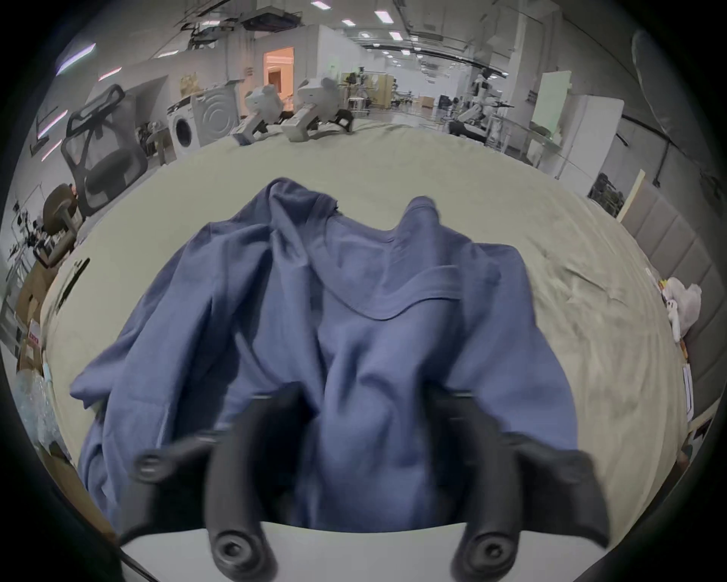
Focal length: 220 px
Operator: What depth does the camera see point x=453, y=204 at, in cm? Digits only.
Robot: 24.4
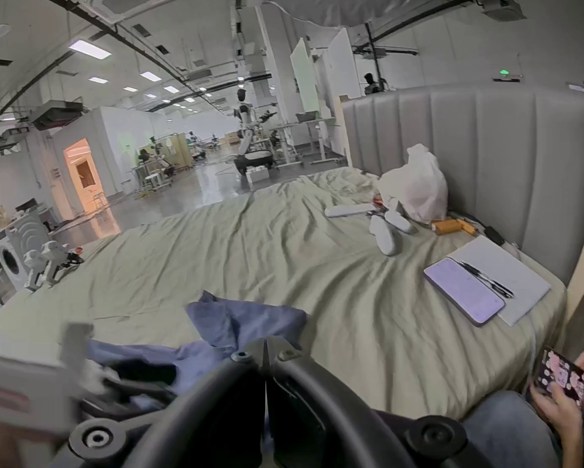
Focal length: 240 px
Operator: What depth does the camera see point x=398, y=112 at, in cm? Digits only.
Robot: 69.9
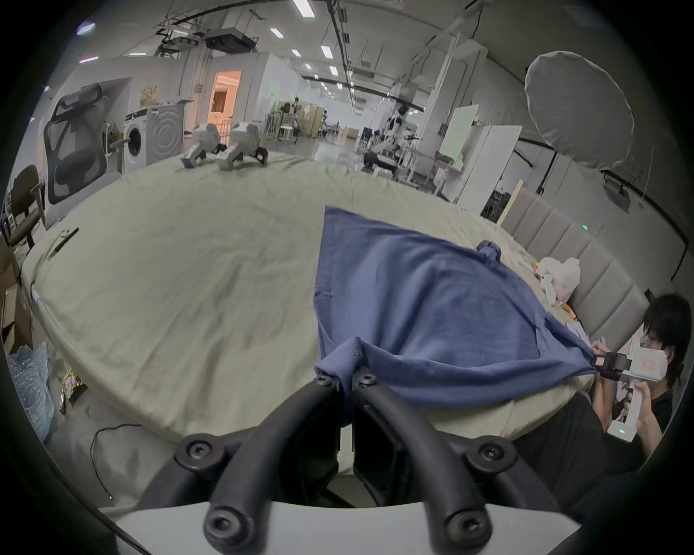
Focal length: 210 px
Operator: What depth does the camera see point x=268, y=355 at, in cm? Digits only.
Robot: 18.2
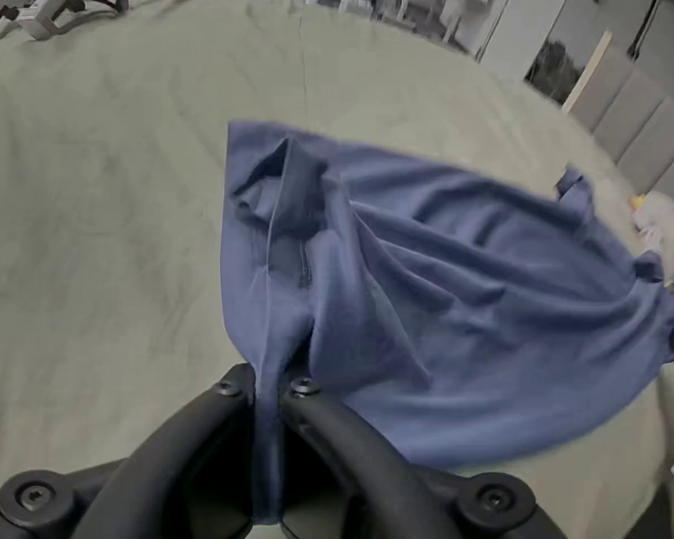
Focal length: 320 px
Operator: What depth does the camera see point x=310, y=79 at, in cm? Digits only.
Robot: 33.6
